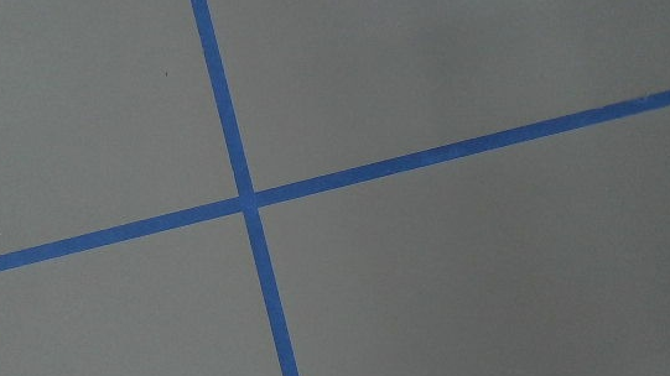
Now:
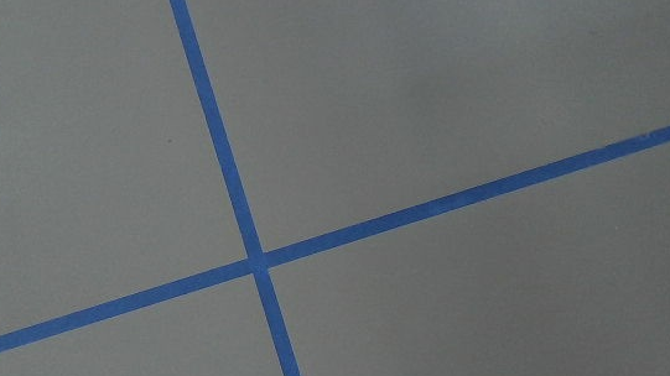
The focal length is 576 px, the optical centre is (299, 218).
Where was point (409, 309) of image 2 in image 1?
[395, 256]
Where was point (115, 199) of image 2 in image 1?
[110, 130]
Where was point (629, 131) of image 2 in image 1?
[628, 93]
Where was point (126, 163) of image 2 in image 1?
[122, 94]
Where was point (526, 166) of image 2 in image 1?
[522, 121]
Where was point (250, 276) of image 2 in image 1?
[240, 214]
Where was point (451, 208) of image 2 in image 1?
[444, 159]
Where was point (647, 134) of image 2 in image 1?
[645, 97]
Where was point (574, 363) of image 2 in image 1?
[553, 318]
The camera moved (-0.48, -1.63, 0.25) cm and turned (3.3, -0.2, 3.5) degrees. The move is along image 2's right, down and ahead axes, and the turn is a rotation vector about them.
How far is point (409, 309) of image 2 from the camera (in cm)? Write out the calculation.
Match in image 1: (395, 256)
Lens distortion: small
Corrected for the turn = (395, 256) rotated by (-3.3, 0.2, -3.5) degrees = (401, 283)
Shift in y = 283 − 309 = -26 px
Pixels from centre = 283 − 218 = 65 px
Depth = (focal length × move down − pixels from centre × move ahead) ÷ shift = (576 × (-1.63) − 65 × 0.25) ÷ (-26) = (-938.88 − 16.25) ÷ (-26) = -955.13 ÷ (-26) = 36.7 cm
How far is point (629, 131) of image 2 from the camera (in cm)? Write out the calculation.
Match in image 1: (628, 93)
Lens distortion: small
Corrected for the turn = (628, 93) rotated by (-3.3, 0.2, -3.5) degrees = (620, 107)
Shift in y = 107 − 131 = -24 px
Pixels from centre = 107 − 218 = -111 px
Depth = (focal length × move down − pixels from centre × move ahead) ÷ shift = (576 × (-1.63) − (-111) × 0.25) ÷ (-24) = (-938.88 − (-27.75)) ÷ (-24) = -911.13 ÷ (-24) = 38.0 cm
